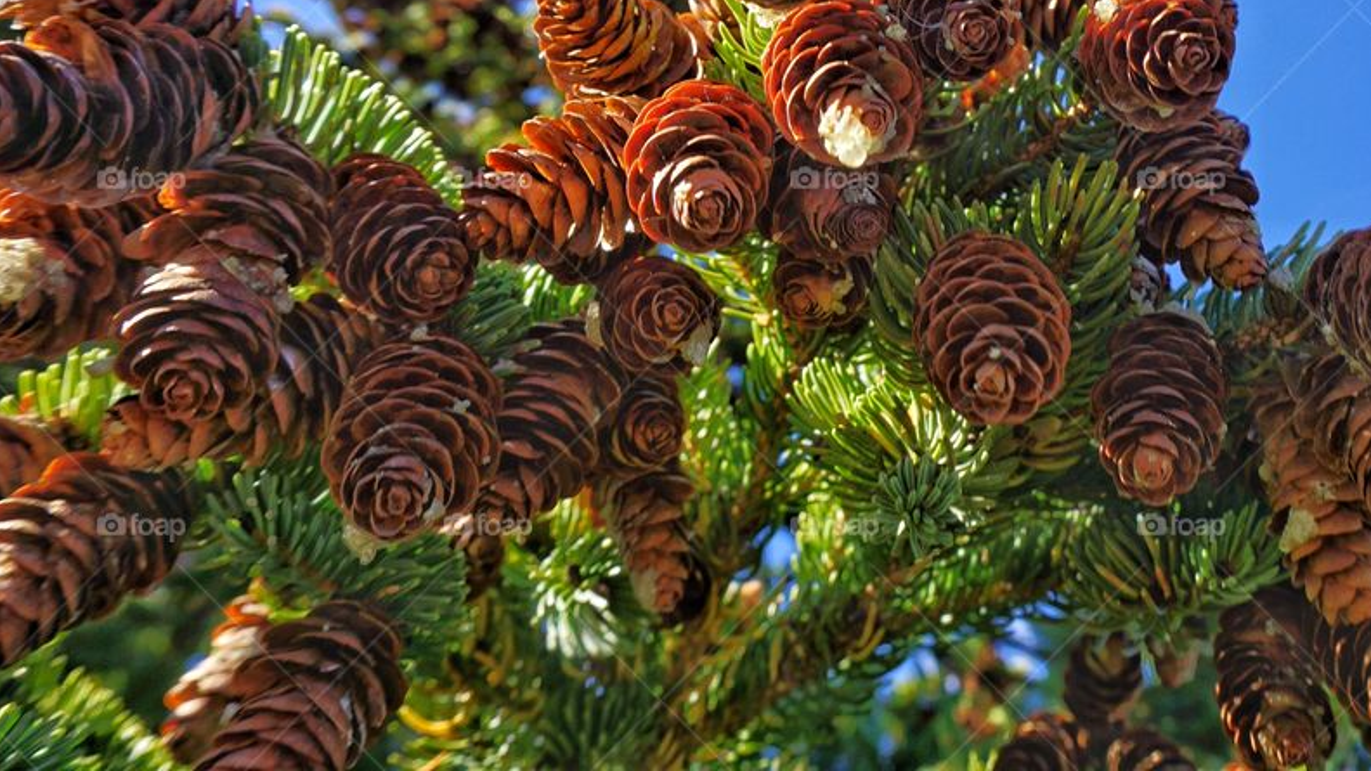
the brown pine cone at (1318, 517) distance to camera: 16.0 inches.
